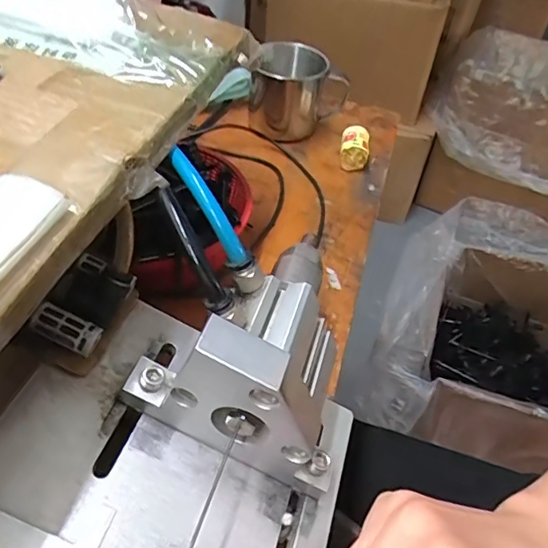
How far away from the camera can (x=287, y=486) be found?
0.840 ft

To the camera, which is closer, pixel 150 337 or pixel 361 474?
pixel 150 337

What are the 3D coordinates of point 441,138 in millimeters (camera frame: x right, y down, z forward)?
(461, -373, 1453)

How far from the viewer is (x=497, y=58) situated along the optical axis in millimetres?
1548

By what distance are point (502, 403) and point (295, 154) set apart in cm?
40.5

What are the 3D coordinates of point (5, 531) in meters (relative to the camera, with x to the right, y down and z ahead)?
(-0.100, 0.096, 0.196)

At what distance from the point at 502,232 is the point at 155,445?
83.4 cm

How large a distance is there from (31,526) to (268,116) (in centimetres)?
40.8

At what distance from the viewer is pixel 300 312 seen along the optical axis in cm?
24.4

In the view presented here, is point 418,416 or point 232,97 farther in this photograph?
point 418,416

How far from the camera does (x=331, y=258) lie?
15.94 inches

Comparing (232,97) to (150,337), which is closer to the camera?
(150,337)

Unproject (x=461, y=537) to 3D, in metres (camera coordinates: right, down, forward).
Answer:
(0.063, 0.089, 0.178)

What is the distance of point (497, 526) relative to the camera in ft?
0.650

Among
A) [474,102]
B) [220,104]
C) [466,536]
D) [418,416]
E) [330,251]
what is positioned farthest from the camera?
[474,102]

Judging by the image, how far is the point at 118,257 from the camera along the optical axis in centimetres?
25.7

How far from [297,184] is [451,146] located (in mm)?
1087

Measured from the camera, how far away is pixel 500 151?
1.447 meters

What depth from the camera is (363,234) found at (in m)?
0.425

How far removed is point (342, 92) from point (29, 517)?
41.8cm

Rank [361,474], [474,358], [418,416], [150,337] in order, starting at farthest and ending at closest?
1. [474,358]
2. [418,416]
3. [361,474]
4. [150,337]

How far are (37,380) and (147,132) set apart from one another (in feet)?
0.404

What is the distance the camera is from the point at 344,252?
411mm
